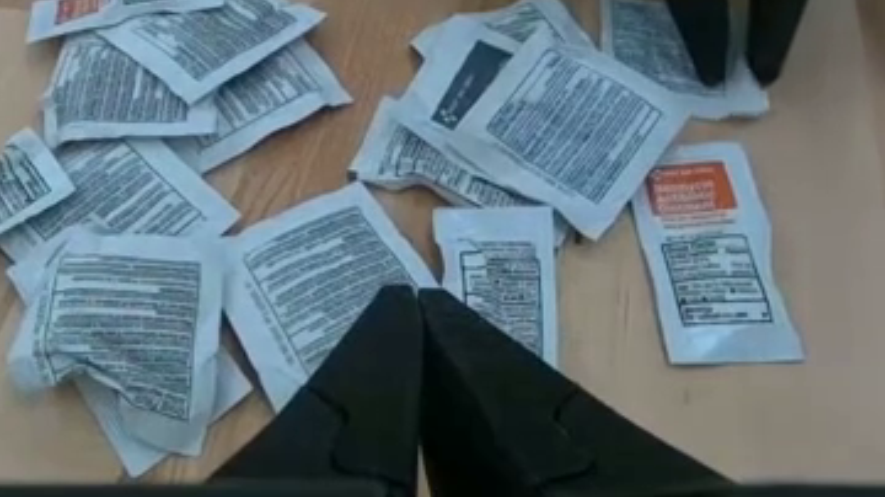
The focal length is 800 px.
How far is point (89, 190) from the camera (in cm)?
21.4
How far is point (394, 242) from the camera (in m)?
0.21
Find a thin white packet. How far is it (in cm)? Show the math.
Position in the image: (642, 43)
Edge pixels: (604, 5), (755, 114)
Apparent span = √((755 - 604)² + (114 - 5)²) = 186 px
True span ≈ 5.8 cm
Distance from the camera = focal length × true span / apparent span = 800 × 5.8 / 186 = 24.9 cm
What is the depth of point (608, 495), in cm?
5.3
